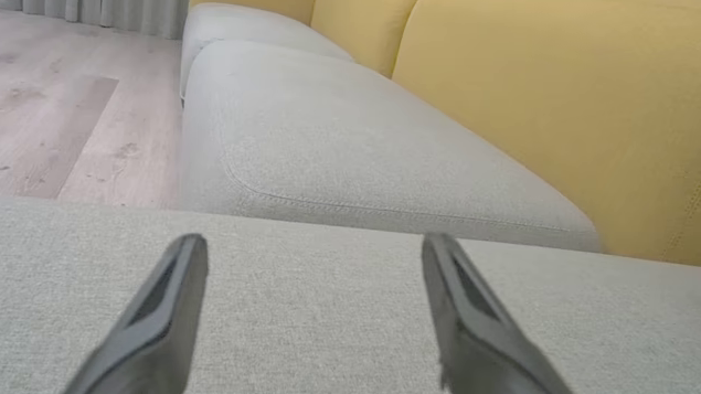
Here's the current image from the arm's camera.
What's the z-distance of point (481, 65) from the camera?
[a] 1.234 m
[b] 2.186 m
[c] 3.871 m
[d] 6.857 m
a
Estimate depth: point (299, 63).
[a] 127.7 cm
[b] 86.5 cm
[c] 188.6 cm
a
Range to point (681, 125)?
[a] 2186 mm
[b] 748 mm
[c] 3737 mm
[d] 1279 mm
b
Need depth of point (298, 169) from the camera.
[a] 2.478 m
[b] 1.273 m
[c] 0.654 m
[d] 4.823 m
c
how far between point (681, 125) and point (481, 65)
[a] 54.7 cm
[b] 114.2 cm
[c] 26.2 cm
a
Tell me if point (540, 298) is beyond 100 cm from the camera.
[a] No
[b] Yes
a
